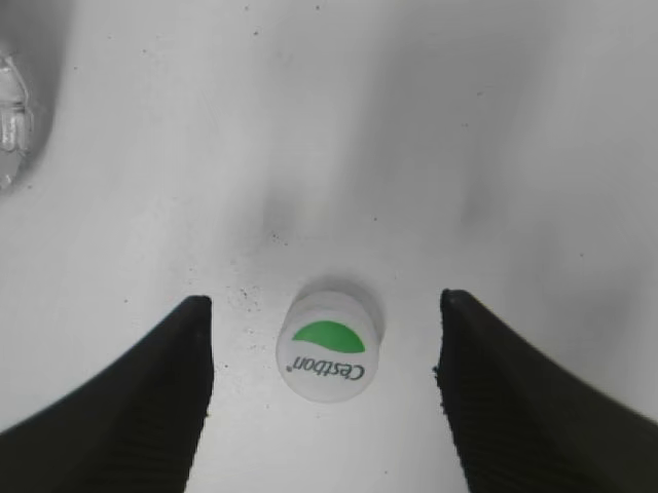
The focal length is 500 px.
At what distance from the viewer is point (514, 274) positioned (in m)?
0.153

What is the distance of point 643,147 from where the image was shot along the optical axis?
0.142m

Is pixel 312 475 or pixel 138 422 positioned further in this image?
pixel 312 475

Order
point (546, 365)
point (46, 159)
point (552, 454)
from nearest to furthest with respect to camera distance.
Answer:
point (552, 454), point (546, 365), point (46, 159)

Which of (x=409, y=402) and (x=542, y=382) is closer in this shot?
(x=542, y=382)

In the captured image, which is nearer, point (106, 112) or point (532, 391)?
point (532, 391)

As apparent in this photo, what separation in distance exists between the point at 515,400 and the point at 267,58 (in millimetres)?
111

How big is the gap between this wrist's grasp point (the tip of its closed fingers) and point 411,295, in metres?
0.044

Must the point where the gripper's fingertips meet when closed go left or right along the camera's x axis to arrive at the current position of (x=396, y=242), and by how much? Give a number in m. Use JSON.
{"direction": "right", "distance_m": 0.021}

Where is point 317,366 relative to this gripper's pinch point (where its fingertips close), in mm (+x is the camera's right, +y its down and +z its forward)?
(-3, 16, 28)

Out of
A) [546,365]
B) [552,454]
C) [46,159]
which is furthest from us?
[46,159]

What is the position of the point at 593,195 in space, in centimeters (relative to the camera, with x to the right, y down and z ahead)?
(7.5, -0.9, 14.6)

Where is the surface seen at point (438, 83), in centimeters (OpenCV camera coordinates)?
(3.0, -4.0, 14.3)

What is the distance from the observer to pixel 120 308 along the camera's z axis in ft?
0.541

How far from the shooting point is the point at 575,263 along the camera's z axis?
0.494 feet

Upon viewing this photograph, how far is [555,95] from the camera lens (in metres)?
0.141

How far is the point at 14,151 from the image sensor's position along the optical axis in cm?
14.6

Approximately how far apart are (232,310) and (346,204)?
0.166ft

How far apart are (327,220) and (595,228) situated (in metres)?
0.078

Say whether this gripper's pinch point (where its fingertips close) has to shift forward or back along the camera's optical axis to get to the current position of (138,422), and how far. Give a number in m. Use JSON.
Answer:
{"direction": "back", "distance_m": 0.043}

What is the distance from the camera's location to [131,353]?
91mm

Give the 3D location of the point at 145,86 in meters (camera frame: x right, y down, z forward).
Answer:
(-0.055, -0.041, 0.149)

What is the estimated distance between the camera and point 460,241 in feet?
0.498

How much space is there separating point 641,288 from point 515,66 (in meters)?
0.075

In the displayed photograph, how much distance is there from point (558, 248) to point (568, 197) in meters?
0.015

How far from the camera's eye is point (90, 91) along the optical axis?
151 millimetres
